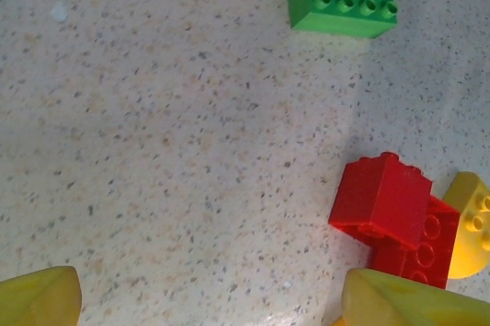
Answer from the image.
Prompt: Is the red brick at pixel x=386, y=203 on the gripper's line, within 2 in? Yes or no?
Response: No.

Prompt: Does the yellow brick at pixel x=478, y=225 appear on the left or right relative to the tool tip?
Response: Right.

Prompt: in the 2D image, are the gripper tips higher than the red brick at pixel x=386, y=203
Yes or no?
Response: No.

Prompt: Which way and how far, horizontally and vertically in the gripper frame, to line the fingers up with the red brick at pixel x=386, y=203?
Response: Right by 3.4 in / down by 1.0 in.

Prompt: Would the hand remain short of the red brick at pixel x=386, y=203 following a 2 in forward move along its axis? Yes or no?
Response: Yes.

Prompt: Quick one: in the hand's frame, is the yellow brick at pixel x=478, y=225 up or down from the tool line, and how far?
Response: Down by 2.2 in.

